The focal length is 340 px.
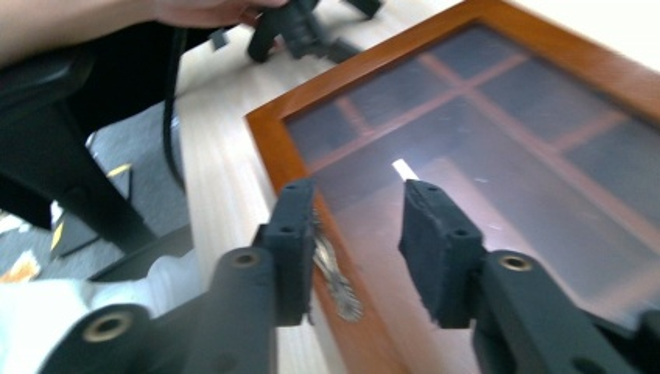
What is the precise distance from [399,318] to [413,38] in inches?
8.83

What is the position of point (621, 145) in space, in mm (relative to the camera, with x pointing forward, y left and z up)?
(200, -174, 24)

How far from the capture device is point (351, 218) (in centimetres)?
21.6

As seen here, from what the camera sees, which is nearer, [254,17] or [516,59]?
[516,59]

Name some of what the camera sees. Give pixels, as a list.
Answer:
- brass latch [333, 276]

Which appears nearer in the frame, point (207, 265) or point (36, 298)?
point (207, 265)

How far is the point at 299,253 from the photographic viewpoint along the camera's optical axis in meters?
0.075

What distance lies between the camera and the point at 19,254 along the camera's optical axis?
1.349 metres

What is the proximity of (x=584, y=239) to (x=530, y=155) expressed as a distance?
6.0cm

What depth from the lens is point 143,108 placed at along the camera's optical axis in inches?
55.97

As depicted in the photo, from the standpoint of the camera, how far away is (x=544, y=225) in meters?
0.189

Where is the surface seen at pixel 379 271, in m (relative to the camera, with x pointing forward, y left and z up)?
(0.196, -0.029, -0.049)

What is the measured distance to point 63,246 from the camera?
4.219ft

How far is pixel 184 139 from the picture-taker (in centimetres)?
34.5

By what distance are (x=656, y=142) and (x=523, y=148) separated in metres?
0.067

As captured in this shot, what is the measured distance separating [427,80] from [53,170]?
40.1cm

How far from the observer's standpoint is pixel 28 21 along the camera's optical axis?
0.294 m

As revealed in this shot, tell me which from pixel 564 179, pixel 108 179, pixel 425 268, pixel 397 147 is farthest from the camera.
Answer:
pixel 108 179
